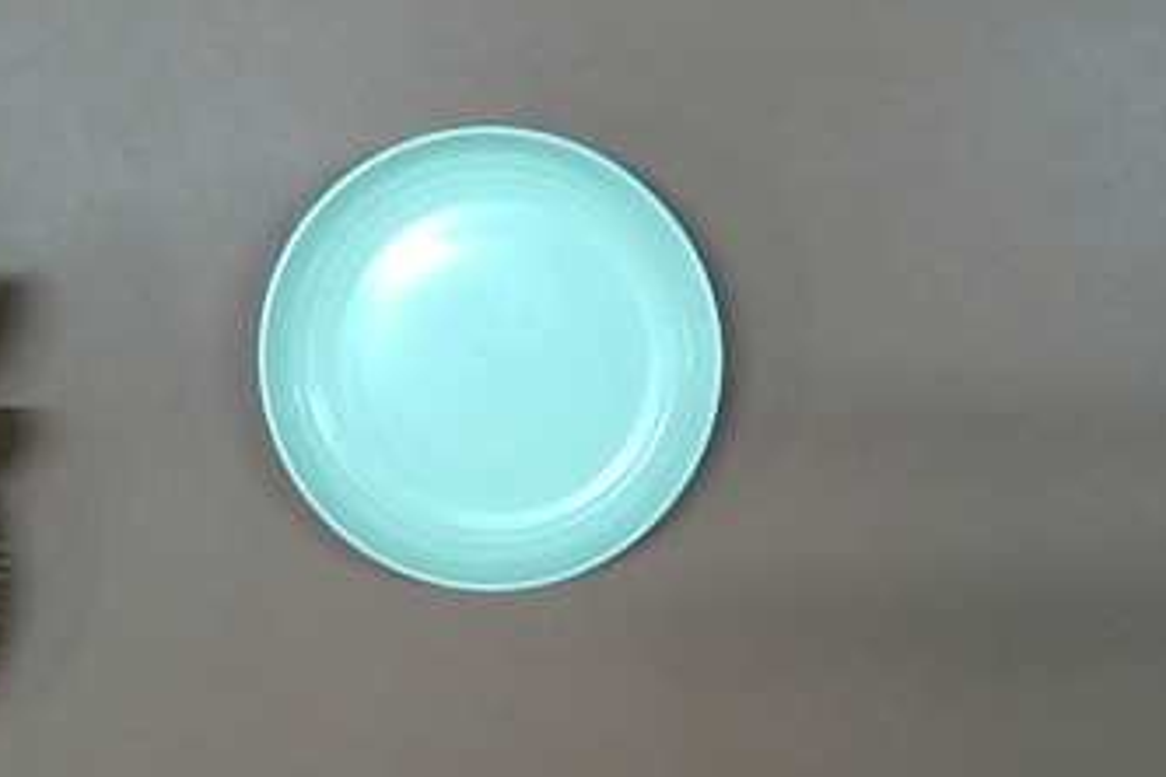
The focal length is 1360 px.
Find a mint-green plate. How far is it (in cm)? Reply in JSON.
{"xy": [488, 337], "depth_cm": 60.1}
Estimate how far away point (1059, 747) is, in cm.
63.2
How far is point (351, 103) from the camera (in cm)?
58.8
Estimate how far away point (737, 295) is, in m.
0.599
